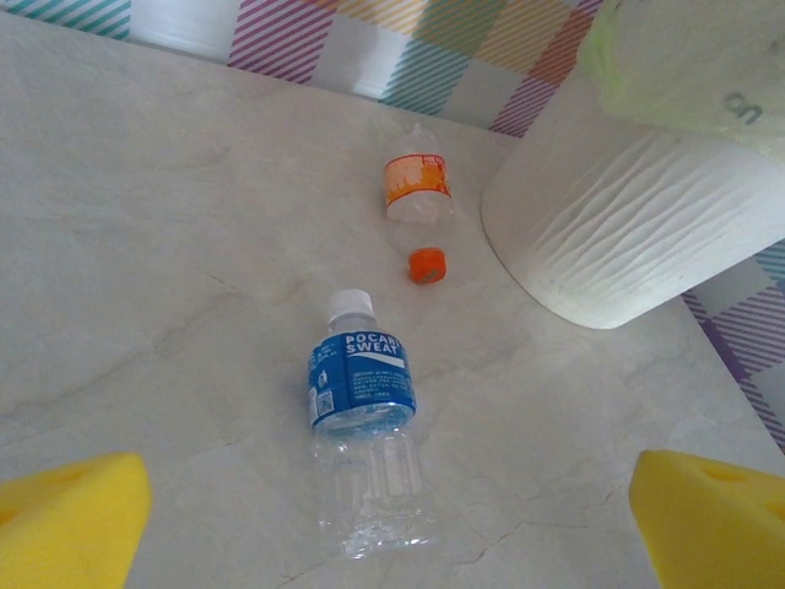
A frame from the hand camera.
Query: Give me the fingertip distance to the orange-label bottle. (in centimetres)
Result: Something like 36cm.
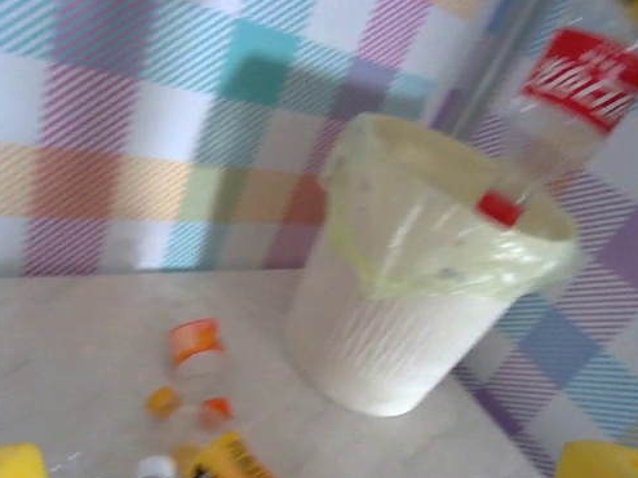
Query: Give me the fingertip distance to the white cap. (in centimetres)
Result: Something like 37cm.
